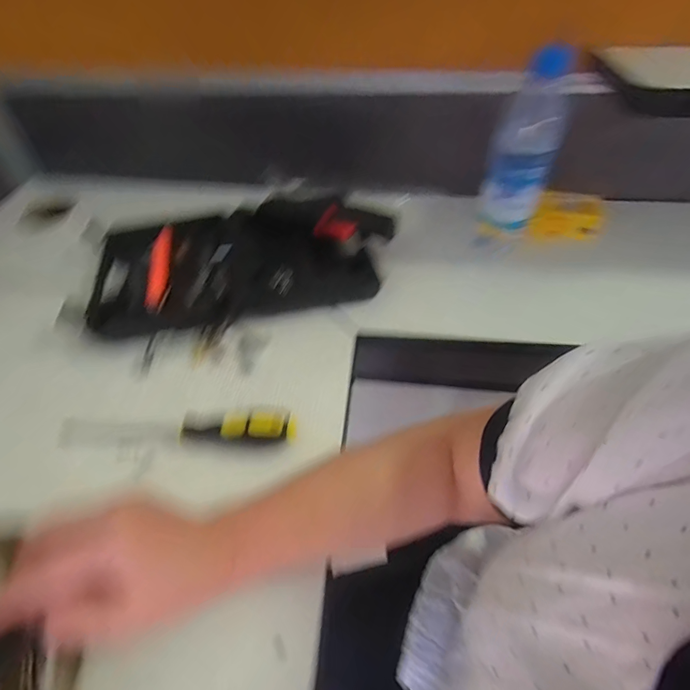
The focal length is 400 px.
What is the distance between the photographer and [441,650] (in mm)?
449

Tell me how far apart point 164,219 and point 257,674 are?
542mm

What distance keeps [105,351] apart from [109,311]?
54 mm

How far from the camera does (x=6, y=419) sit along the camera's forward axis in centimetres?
39.7

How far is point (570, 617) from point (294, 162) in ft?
2.224

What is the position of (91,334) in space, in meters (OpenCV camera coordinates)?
(-0.277, -0.011, 0.437)

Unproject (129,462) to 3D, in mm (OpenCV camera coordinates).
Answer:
(-196, 107, 363)

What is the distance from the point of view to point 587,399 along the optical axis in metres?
0.250

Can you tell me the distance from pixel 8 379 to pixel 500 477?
506 mm

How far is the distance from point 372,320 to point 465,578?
12.16 inches

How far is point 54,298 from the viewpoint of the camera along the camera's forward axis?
20.43 inches

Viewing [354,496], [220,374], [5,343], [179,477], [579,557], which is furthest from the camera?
[5,343]

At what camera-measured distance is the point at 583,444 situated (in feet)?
0.766

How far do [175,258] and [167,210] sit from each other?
0.368ft

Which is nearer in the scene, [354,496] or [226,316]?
[354,496]

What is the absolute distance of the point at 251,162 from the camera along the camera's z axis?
69.5 cm

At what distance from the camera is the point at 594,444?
227mm

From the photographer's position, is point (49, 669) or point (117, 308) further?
point (117, 308)

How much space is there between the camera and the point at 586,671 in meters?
0.191

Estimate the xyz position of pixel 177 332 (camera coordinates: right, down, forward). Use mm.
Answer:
(-189, -14, 451)

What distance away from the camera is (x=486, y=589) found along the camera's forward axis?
25.4cm

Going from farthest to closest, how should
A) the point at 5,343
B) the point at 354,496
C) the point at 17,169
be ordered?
the point at 17,169 → the point at 5,343 → the point at 354,496

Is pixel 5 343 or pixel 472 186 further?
pixel 472 186
